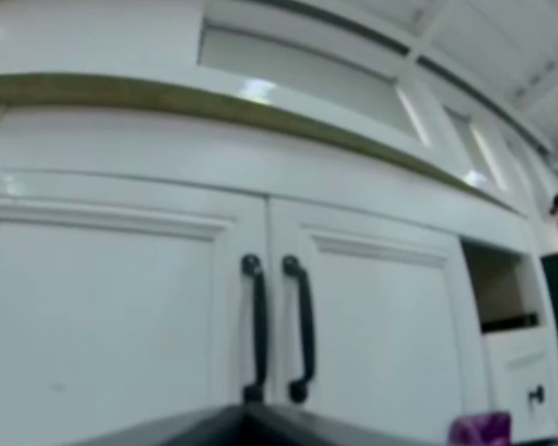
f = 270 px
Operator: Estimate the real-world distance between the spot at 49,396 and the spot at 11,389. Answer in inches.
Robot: 1.2 inches.
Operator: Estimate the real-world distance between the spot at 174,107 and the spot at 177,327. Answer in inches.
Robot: 8.9 inches.
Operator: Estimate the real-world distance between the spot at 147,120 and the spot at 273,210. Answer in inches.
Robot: 6.4 inches.
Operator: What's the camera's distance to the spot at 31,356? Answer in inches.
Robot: 5.1 inches.
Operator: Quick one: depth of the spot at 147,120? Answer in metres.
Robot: 0.263 metres.
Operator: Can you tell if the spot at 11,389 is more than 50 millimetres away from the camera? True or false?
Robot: True.
